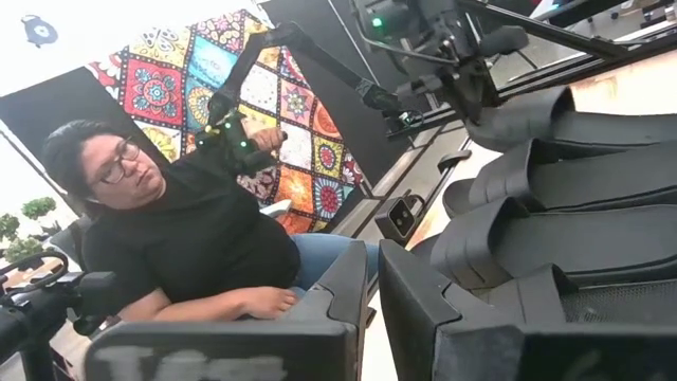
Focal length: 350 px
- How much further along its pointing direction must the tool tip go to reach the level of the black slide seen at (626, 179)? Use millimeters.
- 199 mm from the fingertips.
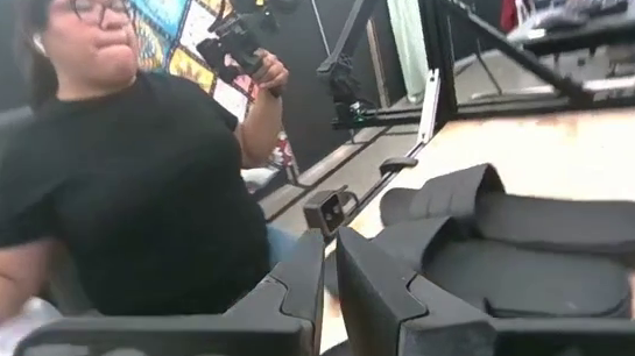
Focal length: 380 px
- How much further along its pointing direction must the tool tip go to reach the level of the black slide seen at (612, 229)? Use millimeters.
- 178 mm from the fingertips.
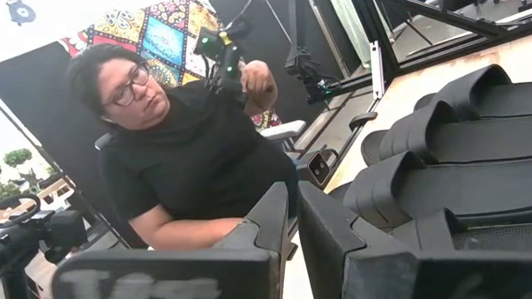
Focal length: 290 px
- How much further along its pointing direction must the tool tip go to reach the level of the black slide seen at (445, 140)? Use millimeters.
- 238 mm from the fingertips.
